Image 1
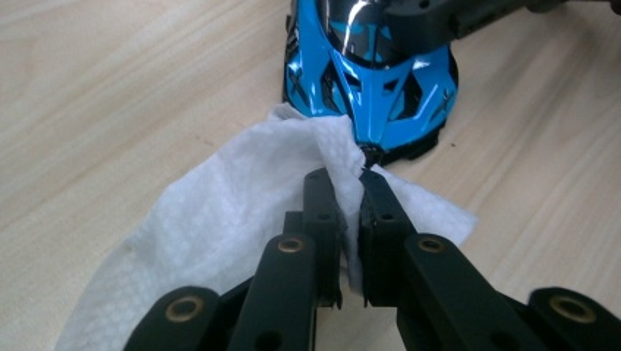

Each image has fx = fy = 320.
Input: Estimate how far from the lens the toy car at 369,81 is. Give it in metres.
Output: 0.117 meters.
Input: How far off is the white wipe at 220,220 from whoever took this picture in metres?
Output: 0.091 meters.
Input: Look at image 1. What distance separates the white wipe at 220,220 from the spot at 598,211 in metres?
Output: 0.160 meters.
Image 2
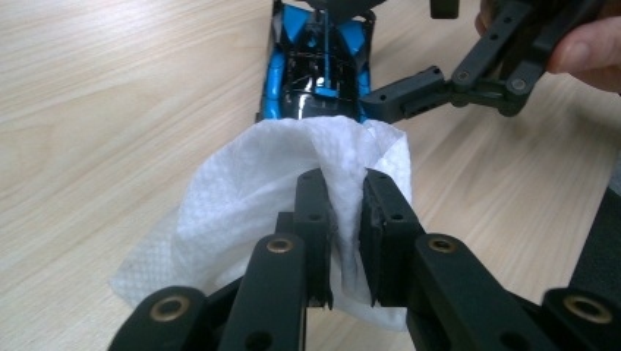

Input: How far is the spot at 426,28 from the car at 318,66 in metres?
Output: 0.158 meters.
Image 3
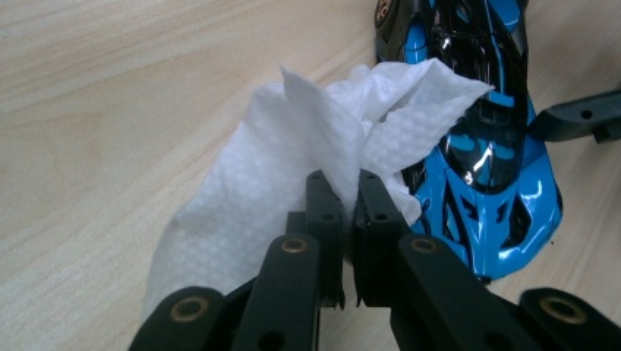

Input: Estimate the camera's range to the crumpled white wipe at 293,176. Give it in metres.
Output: 0.097 meters.
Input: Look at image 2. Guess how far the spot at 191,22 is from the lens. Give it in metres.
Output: 0.214 meters.
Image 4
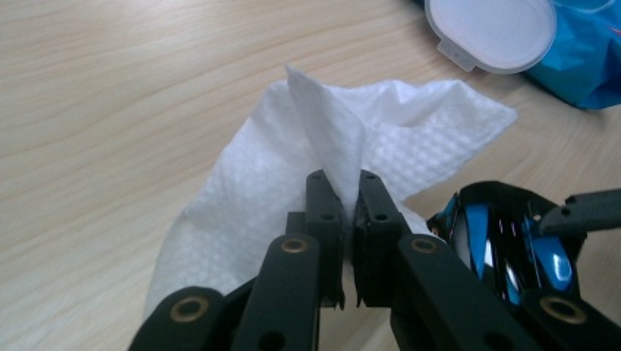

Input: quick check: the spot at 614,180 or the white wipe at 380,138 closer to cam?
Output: The white wipe at 380,138.
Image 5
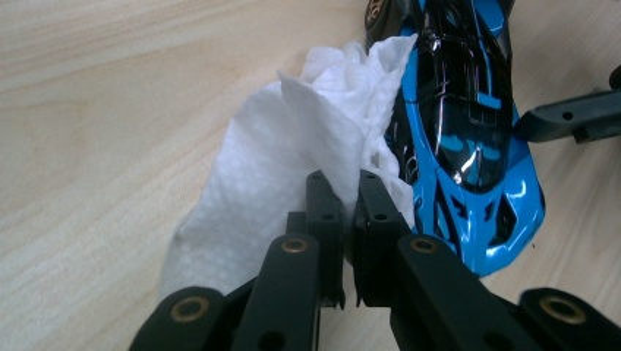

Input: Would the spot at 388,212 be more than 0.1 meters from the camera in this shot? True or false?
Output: False.
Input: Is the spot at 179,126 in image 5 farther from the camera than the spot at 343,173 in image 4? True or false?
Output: True.
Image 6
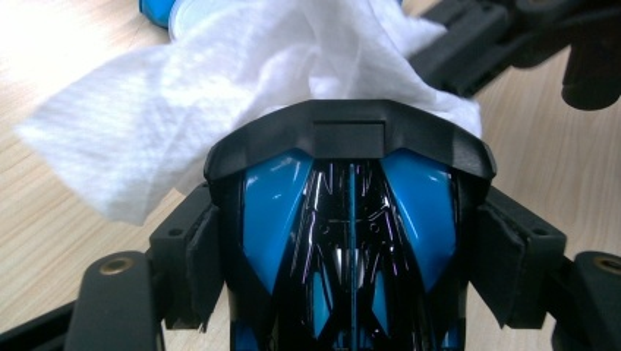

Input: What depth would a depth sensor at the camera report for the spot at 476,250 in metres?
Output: 0.079 meters.
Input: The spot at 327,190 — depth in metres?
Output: 0.075 meters.
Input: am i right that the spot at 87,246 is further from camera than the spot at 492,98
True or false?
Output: False.
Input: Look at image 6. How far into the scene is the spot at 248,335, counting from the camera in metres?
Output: 0.078 meters.
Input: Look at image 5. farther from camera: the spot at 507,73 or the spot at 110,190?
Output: The spot at 507,73.
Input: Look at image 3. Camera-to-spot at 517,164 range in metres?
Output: 0.119 meters.
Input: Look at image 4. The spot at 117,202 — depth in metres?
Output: 0.126 meters.
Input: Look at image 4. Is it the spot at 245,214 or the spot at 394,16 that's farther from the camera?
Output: The spot at 394,16.
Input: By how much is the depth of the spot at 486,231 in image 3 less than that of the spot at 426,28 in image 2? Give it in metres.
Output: 0.166 meters.
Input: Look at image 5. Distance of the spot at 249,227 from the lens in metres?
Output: 0.092 meters.
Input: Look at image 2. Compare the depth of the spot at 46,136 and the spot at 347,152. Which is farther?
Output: The spot at 46,136.
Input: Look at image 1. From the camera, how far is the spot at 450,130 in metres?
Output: 0.142 meters.
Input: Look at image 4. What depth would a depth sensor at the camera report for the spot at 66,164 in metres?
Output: 0.127 meters.
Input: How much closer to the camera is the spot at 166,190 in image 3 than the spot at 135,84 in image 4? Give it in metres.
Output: 0.045 meters.
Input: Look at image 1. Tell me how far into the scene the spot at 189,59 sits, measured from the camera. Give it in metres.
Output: 0.135 meters.
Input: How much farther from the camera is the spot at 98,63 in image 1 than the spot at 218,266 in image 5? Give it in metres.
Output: 0.040 meters.
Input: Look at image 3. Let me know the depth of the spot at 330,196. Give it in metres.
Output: 0.084 meters.
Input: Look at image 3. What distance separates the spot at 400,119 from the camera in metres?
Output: 0.098 meters.
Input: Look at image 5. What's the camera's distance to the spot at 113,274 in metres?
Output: 0.091 meters.
